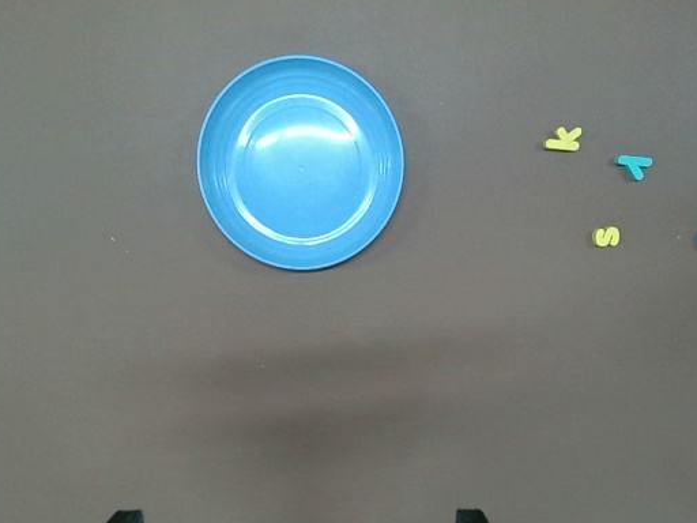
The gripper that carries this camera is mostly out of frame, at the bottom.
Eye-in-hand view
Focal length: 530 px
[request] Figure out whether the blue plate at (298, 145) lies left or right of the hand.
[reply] left
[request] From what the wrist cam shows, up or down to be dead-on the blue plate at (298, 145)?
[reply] up
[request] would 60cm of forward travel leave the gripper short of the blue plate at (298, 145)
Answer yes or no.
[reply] No.
